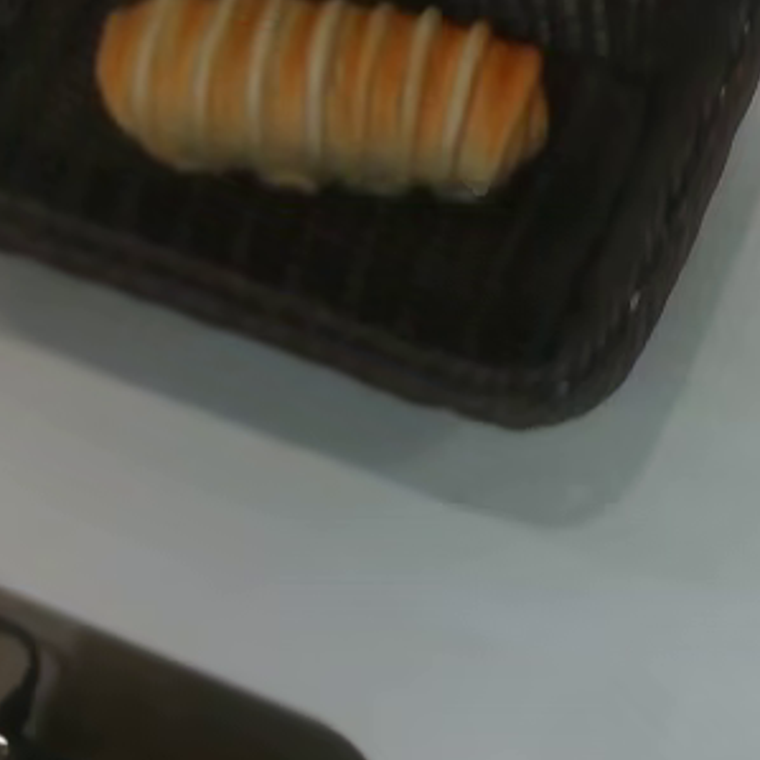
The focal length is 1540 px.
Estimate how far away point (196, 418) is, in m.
0.52
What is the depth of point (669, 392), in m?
0.53
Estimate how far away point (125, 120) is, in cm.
50.8
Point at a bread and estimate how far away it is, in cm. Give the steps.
Location: (321, 87)
Edges: (94, 62), (548, 123)
Size in the image = √((548 − 94)² + (123 − 62)²) = 458 px
Physical size ≈ 14.9 cm
Depth = focal length × physical size / size in the image = 1540 × 14.9 / 458 = 50.1 cm
